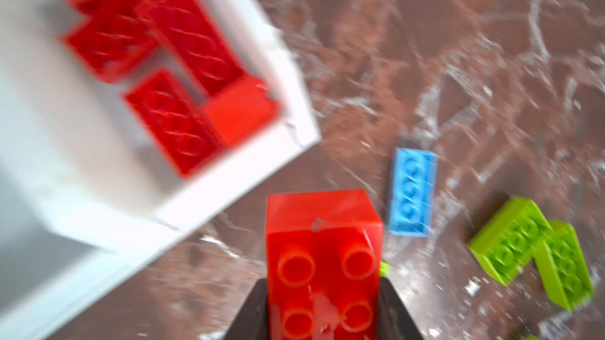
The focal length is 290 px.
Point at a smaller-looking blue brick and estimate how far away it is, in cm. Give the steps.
Pixel: (413, 172)
Endpoints: (390, 190), (433, 194)
Size in pixels = √((433 - 390)² + (194 - 190)²) = 43 px
Actual size ≈ 3.6 cm
Depth = focal length × actual size / size in pixels = 290 × 3.6 / 43 = 24.3 cm
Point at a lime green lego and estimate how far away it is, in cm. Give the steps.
Pixel: (504, 245)
Endpoints: (484, 269), (538, 208)
Size in pixels = √((538 - 484)² + (269 - 208)²) = 81 px
Actual size ≈ 7.0 cm
Depth = focal length × actual size / size in pixels = 290 × 7.0 / 81 = 25.1 cm
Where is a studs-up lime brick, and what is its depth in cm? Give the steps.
Pixel: (558, 256)
Endpoints: (550, 233), (576, 308)
Size in pixels = √((576 - 550)² + (308 - 233)²) = 79 px
Actual size ≈ 6.9 cm
Depth = focal length × actual size / size in pixels = 290 × 6.9 / 79 = 25.3 cm
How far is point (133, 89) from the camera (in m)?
0.183
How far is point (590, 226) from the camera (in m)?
0.292
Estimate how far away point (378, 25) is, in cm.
24.7
